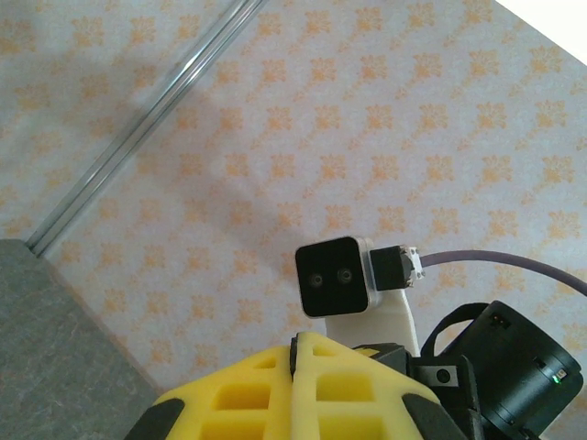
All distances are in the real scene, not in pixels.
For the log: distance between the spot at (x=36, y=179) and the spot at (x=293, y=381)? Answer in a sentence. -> In the real scene, the spot at (x=36, y=179) and the spot at (x=293, y=381) are separated by 0.733 meters, point to point.
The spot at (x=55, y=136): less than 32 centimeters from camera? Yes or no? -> No
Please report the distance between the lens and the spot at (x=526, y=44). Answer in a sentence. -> The spot at (x=526, y=44) is at a depth of 0.622 meters.
